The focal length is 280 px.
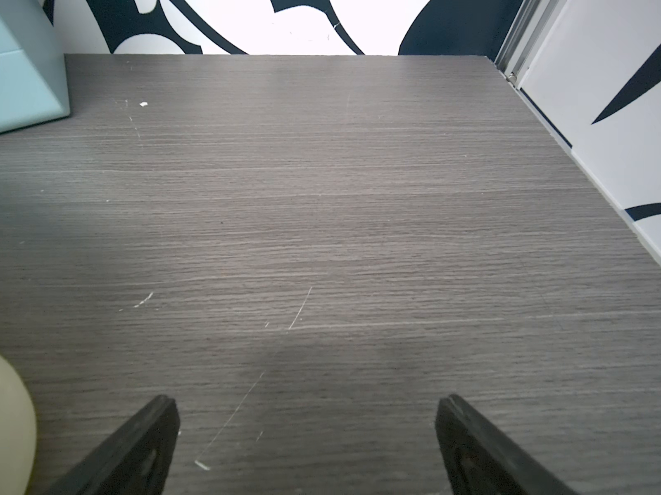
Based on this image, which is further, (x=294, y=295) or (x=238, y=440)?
(x=294, y=295)

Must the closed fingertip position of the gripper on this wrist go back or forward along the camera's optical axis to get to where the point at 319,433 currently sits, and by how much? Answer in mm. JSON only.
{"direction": "forward", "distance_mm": 32}

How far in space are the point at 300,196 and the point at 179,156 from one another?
112 millimetres

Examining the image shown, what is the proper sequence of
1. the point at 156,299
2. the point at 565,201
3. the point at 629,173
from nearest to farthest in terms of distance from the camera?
the point at 156,299 → the point at 565,201 → the point at 629,173

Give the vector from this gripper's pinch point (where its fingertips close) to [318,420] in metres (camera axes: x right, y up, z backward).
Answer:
(-0.002, -0.025, -0.034)

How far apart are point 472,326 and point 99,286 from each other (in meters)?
0.220

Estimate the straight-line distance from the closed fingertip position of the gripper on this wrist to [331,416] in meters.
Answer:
0.043

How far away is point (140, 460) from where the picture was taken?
72 mm

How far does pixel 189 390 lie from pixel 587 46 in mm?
478

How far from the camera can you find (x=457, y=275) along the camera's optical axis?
182mm

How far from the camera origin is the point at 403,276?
0.585 feet

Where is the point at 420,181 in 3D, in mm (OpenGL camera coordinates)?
(73, 50, -231)

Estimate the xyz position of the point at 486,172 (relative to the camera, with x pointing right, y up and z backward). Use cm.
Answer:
(13.4, 6.1, -24.7)

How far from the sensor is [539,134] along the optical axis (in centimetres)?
29.2

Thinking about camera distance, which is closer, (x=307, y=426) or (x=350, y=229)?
(x=307, y=426)

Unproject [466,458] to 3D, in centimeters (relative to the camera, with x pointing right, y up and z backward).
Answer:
(3.9, -5.7, -8.2)

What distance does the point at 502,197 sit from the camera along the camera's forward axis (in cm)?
23.0

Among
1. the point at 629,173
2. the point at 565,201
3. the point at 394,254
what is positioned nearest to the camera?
the point at 394,254

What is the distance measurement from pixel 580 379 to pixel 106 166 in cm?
34.5

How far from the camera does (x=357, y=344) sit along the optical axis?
15.1cm

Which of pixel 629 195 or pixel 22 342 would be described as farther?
pixel 629 195

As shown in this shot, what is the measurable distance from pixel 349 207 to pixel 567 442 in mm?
165

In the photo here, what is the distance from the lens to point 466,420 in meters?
0.081

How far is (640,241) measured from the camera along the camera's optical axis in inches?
8.39

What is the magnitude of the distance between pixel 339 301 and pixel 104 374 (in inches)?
4.96

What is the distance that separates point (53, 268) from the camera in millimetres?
163

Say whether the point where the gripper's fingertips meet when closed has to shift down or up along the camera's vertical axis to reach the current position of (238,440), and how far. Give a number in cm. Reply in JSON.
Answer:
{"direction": "down", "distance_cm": 3.0}
